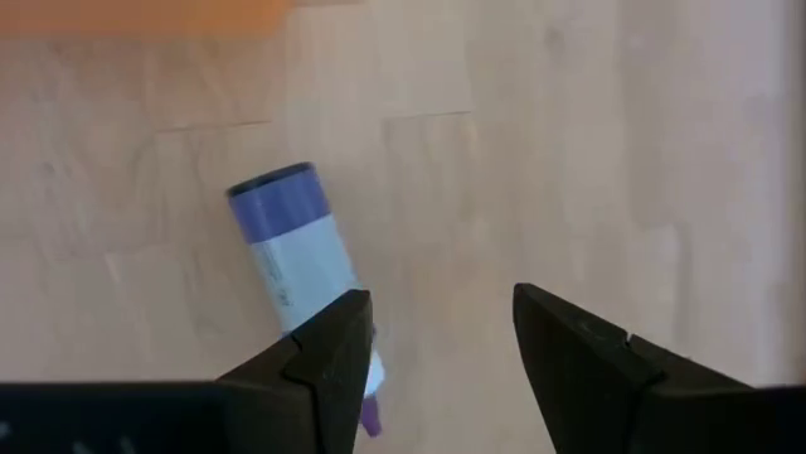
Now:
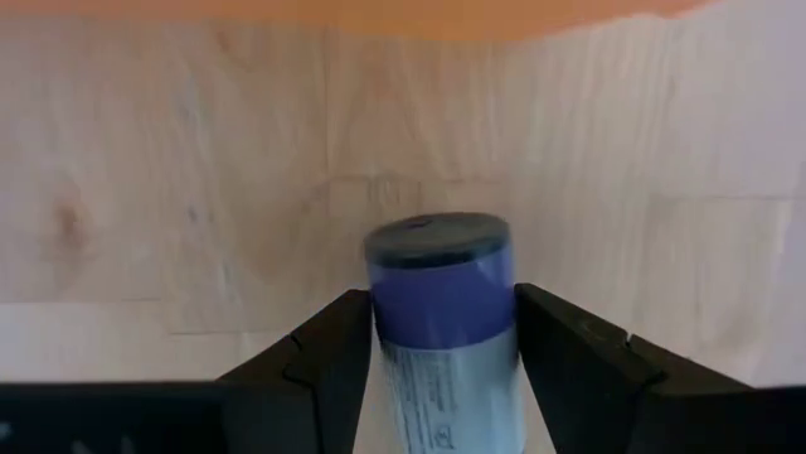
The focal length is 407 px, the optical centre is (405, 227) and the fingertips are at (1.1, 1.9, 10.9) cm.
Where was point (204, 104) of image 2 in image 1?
[50, 89]
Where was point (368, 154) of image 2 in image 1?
[179, 114]
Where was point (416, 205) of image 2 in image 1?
[221, 146]
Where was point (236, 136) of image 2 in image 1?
[77, 110]
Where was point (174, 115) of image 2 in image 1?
[27, 98]
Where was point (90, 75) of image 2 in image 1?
out of view
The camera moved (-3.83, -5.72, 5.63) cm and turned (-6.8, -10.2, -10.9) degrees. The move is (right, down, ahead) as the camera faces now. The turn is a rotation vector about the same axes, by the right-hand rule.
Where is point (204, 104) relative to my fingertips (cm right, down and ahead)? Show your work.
Match in image 1: (50, 89)
Lens distortion: small
Without the rotation = (50, 89) rotated by (6.8, 10.2, 10.9) degrees = (179, -2)
Shift in y = -2 - 104 = -106 px
Pixels from centre = -2 - 227 = -229 px
Depth = (focal length * move down - pixels from centre * move ahead) / shift = (407 * (-5.72) - (-229) * 5.63) / (-106) = (-2328.04 - (-1289.27)) / (-106) = -1038.77 / (-106) = 9.8 cm
Right of the camera = (x - centre x) * depth / focal length = (204 - 405) * 9.8 / 407 = -4.8 cm
Down from the camera = (y - centre y) * depth / focal length = (104 - 227) * 9.8 / 407 = -3.0 cm
Offset = (right, down, depth) - fingertips = (-4.8, -3.0, 9.8) - (1.1, 1.9, 10.9) = (-5.9, -4.9, -1.1) cm
Between the fingers? no
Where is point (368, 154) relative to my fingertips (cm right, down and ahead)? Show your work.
Match in image 1: (179, 114)
Lens distortion: small
Without the rotation = (179, 114) rotated by (6.8, 10.2, 10.9) degrees = (286, 37)
Shift in y = 37 - 154 = -117 px
Pixels from centre = 37 - 227 = -190 px
Depth = (focal length * move down - pixels from centre * move ahead) / shift = (407 * (-5.72) - (-190) * 5.63) / (-117) = (-2328.04 - (-1069.7)) / (-117) = -1258.34 / (-117) = 10.8 cm
Right of the camera = (x - centre x) * depth / focal length = (368 - 405) * 10.8 / 407 = -1.0 cm
Down from the camera = (y - centre y) * depth / focal length = (154 - 227) * 10.8 / 407 = -1.9 cm
Offset = (right, down, depth) - fingertips = (-1.0, -1.9, 10.8) - (1.1, 1.9, 10.9) = (-2.1, -3.8, -0.1) cm
Between the fingers? no
